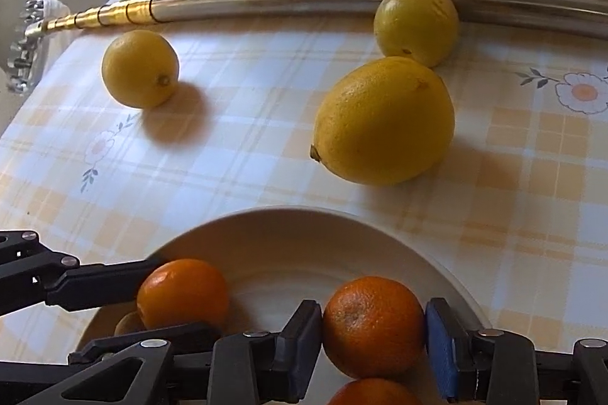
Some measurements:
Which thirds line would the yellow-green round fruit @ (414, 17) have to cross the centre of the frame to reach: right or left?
Left.
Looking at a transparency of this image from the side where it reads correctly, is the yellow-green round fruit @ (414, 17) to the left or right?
Right.
